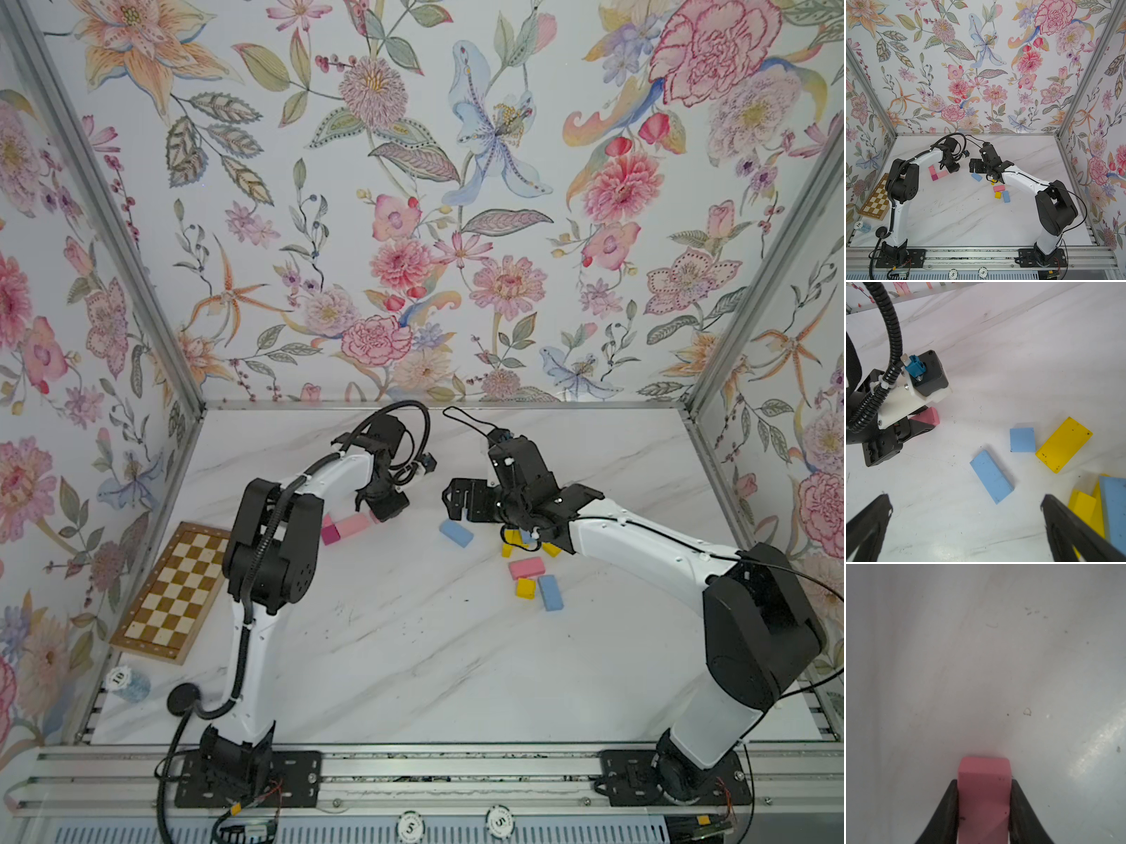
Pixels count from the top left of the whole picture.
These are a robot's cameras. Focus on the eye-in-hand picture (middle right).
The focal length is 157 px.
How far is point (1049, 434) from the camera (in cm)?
21.0
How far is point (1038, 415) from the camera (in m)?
0.220
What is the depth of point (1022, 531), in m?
0.193
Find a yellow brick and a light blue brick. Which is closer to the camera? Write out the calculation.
Yellow brick: pixel (1063, 444), depth ≈ 18.7 cm
Light blue brick: pixel (992, 476), depth ≈ 20.9 cm
Compare the depths: 18.7 < 20.9
Closer to the camera: yellow brick
